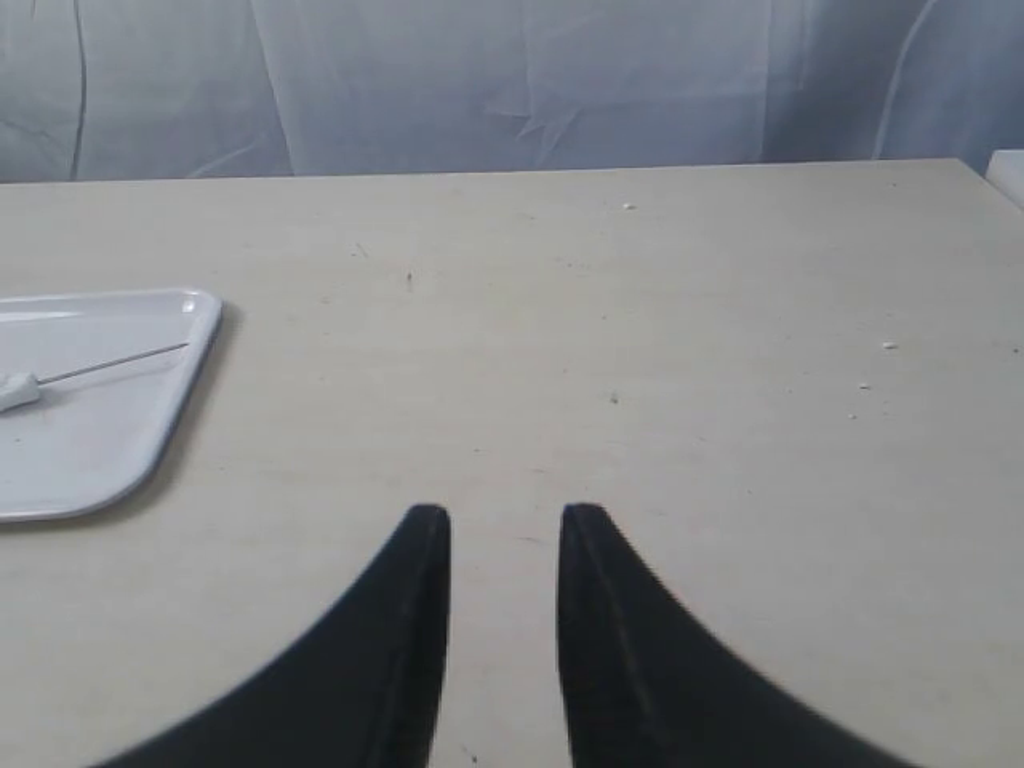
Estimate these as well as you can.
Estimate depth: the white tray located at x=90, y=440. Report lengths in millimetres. 401
